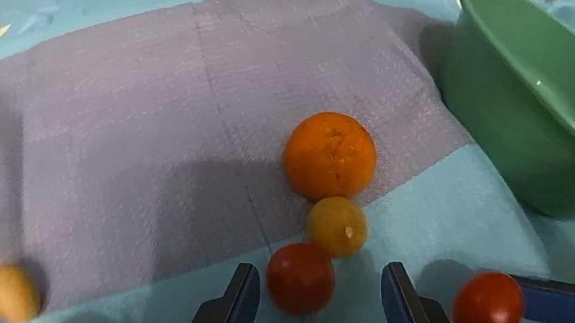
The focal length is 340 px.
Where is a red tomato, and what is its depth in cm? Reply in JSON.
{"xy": [489, 304], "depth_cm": 10.2}
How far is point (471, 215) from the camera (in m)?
0.15
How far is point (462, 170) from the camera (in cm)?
16.0
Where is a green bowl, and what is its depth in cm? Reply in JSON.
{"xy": [556, 121], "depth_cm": 13.3}
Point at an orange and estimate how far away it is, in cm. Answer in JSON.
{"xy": [328, 156], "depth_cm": 14.0}
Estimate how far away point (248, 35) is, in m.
0.19
